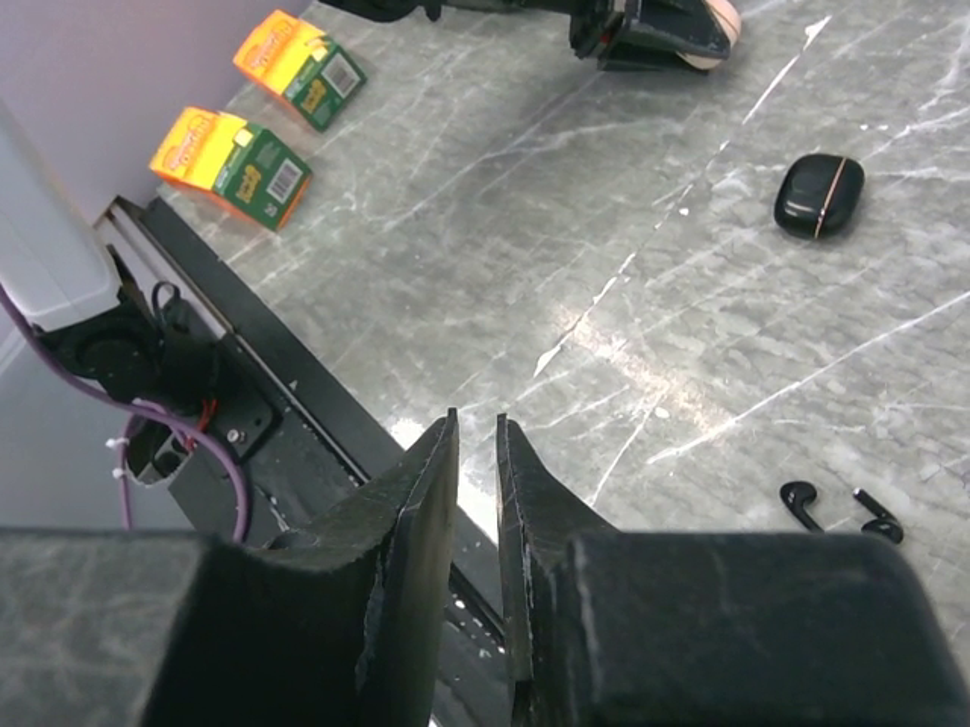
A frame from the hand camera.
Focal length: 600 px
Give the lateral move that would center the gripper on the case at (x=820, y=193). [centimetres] right: 19.7 centimetres
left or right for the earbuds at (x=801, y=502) right
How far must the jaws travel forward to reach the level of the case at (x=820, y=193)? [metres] around 0.223 metres
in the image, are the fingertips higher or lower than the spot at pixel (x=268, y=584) higher
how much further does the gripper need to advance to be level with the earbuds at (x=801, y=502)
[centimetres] around 6.5 centimetres
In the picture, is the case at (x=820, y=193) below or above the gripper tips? above
